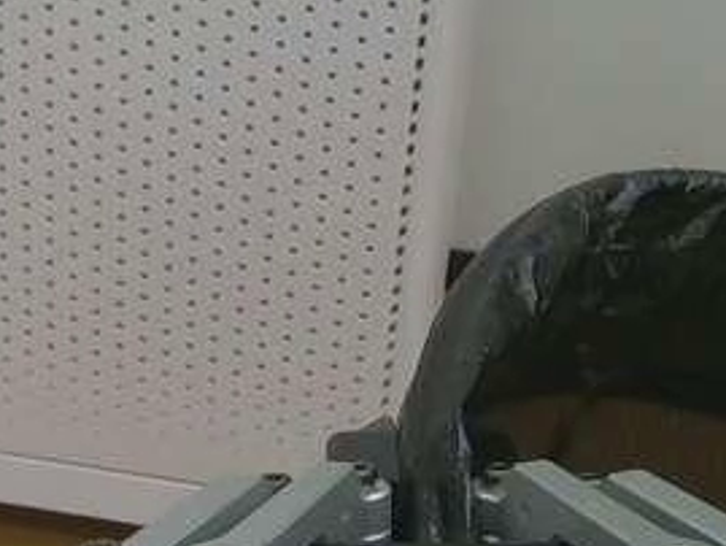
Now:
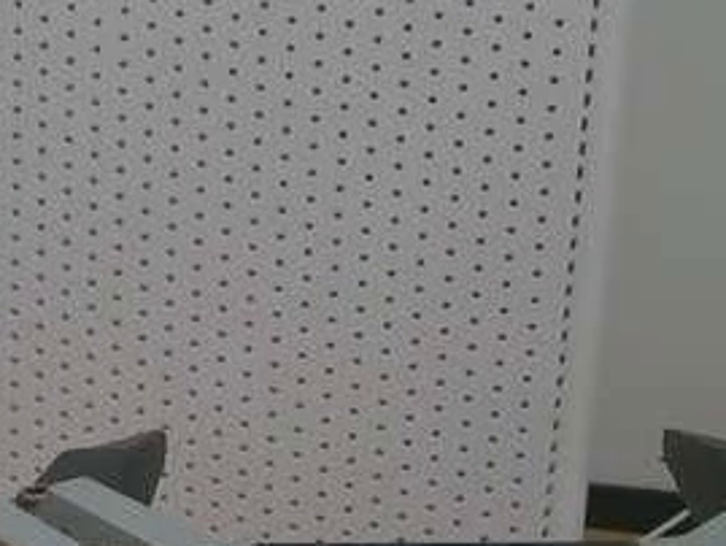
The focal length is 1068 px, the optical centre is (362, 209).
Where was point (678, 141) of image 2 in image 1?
out of view
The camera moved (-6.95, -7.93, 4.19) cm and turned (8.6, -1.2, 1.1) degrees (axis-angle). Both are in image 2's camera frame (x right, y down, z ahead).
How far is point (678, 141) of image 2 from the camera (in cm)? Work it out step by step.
Match in image 1: out of view, so can't triangulate
Depth by eye: about 125.8 cm
